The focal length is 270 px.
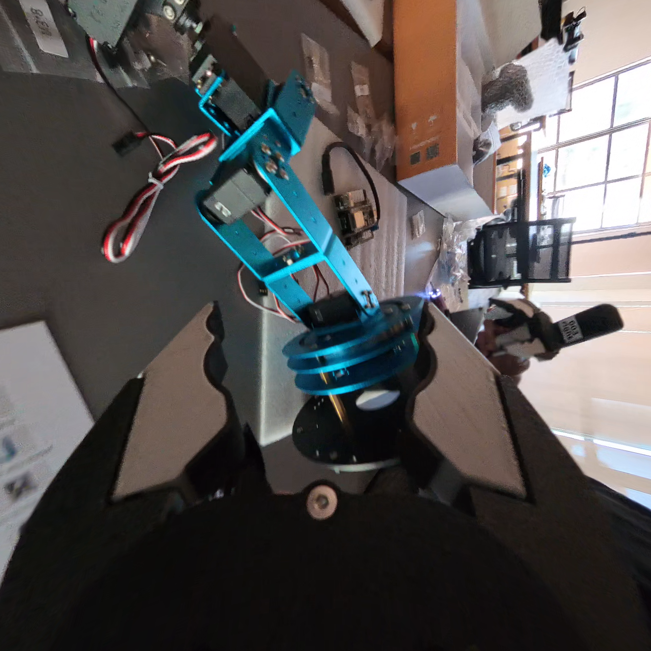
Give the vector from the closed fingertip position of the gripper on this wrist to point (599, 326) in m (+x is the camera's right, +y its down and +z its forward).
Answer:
(0.419, 0.015, 0.265)

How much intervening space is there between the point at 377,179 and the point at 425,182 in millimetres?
104

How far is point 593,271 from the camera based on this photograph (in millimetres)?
4802

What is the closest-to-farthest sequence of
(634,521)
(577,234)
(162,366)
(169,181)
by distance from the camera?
1. (162,366)
2. (169,181)
3. (634,521)
4. (577,234)

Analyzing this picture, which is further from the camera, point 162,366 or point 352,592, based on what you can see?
point 162,366

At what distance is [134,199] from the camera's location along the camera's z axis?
0.525 feet

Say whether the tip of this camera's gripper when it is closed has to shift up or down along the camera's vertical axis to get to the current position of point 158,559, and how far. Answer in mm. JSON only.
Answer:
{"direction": "down", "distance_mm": 52}

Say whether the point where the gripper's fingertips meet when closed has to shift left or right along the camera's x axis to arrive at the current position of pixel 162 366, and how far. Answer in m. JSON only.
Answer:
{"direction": "left", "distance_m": 0.053}

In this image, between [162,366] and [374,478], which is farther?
[374,478]

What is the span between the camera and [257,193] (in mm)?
147

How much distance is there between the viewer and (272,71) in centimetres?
23.7

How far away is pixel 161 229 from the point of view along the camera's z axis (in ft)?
0.57

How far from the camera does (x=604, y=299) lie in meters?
3.97

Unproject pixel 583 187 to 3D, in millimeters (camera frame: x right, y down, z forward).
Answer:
(4426, -2363, 4682)

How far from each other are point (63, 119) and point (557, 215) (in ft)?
18.93

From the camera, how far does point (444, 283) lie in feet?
2.04

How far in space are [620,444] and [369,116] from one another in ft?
12.73

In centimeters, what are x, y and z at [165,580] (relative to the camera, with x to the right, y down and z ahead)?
(-2.5, 3.9, 4.2)

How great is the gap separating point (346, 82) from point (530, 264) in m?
2.27

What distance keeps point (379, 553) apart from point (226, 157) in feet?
0.65

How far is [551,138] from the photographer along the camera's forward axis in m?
4.67

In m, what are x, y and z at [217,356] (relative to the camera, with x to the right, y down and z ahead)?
(-0.039, 0.011, 0.098)

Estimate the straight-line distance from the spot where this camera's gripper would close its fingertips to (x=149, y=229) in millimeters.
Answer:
120

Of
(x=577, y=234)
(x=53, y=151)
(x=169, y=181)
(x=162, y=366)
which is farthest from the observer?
(x=577, y=234)

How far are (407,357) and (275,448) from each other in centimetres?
15.8

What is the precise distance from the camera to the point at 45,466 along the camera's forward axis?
13.8 cm
